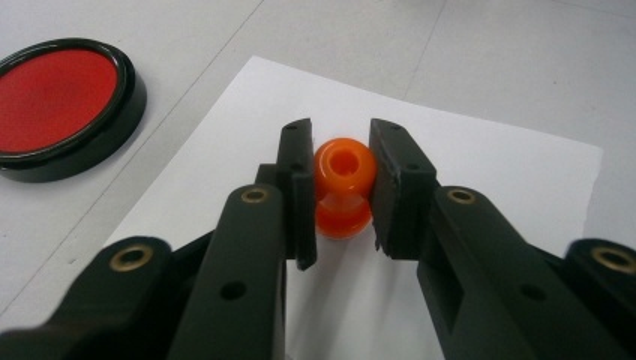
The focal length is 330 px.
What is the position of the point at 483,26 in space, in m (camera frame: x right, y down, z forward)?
(0.083, -0.077, 0.162)

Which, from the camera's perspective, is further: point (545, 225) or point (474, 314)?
point (545, 225)

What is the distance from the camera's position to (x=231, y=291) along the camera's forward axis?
5.2cm

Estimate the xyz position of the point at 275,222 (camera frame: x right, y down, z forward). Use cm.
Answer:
(-0.8, 0.8, 6.5)

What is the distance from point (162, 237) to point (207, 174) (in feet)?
0.092

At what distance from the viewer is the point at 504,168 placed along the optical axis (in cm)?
12.4

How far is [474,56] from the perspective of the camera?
0.152m

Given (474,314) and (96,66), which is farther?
(96,66)

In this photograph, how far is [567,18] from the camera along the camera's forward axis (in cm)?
16.3

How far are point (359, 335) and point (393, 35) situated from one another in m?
0.137

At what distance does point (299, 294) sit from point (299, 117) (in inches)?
2.83

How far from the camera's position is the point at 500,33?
0.521 ft

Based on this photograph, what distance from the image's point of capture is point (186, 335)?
43mm

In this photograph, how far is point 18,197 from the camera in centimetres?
12.5

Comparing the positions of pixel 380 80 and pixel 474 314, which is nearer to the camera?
pixel 474 314

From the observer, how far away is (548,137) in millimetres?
130

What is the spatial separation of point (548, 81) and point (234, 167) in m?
0.141

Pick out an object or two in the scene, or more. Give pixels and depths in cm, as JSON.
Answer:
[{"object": "orange stamp", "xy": [342, 186], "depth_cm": 9.5}, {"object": "white paper", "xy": [486, 164], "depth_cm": 12.5}]
